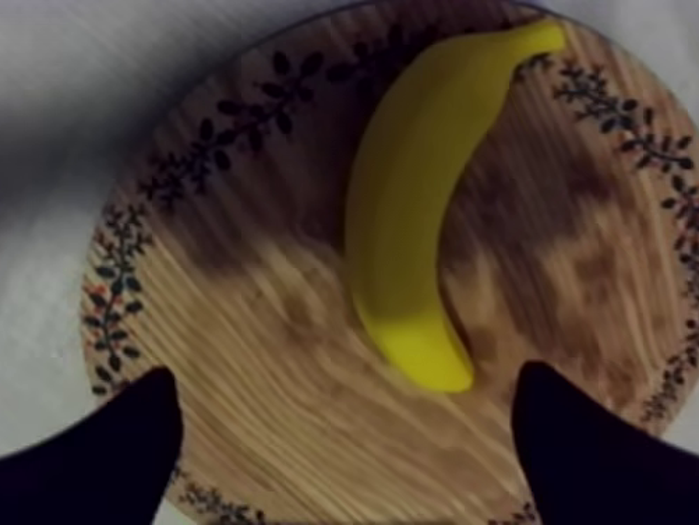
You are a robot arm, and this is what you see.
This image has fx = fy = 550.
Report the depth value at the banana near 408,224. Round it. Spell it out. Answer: Sixteen centimetres.
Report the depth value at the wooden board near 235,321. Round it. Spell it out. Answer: Twenty-one centimetres.
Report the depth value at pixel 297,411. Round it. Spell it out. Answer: Twenty-four centimetres.
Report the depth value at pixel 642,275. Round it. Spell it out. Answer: Twenty-two centimetres.
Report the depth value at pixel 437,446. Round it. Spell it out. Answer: Twenty-five centimetres.
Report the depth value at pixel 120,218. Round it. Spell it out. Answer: Eighteen centimetres.
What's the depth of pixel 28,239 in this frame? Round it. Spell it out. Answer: Nineteen centimetres.
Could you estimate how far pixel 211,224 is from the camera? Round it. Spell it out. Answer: Nineteen centimetres.
